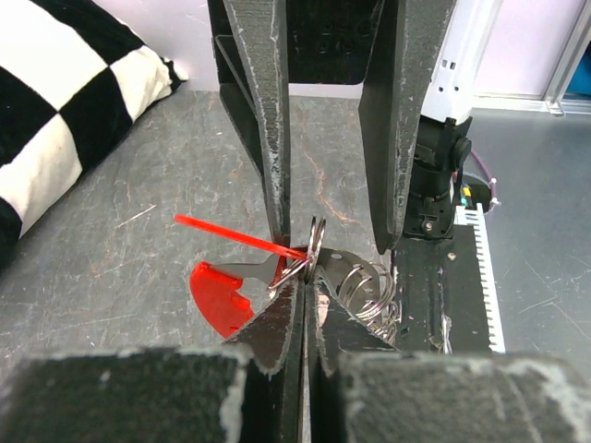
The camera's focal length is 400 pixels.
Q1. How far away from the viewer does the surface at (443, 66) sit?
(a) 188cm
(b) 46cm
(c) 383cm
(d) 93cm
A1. b

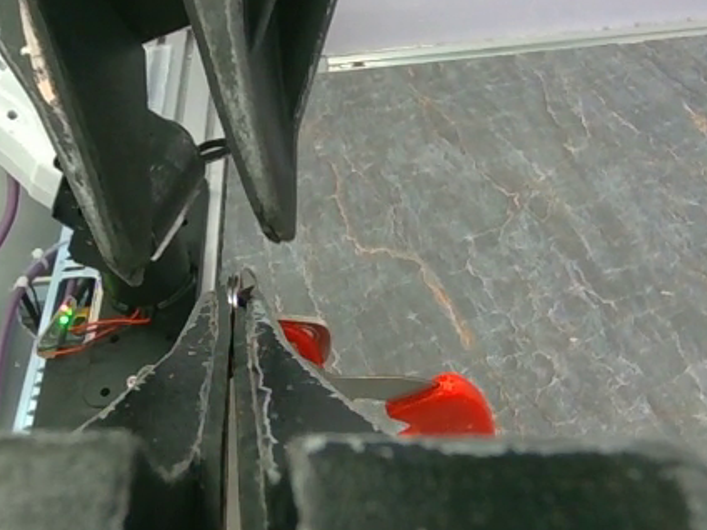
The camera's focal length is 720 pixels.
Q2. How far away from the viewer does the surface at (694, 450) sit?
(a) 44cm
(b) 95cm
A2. a

